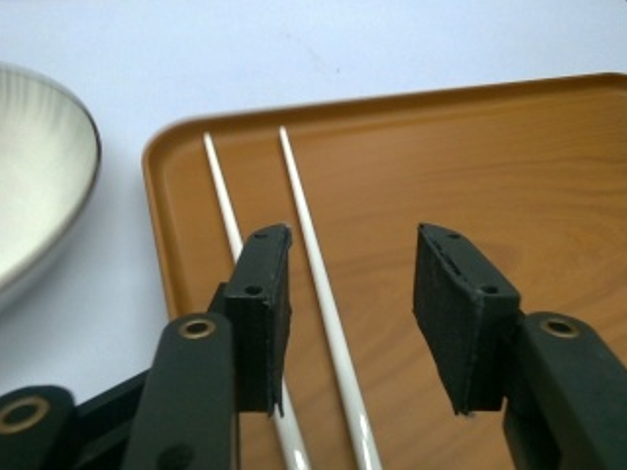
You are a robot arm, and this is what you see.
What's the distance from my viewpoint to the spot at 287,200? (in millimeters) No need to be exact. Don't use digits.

Two hundred ten millimetres.

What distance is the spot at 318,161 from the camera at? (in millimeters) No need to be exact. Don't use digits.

Two hundred thirty-three millimetres.

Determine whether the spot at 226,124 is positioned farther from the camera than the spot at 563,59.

No.

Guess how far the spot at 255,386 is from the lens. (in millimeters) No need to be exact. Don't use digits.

Seventy-six millimetres.

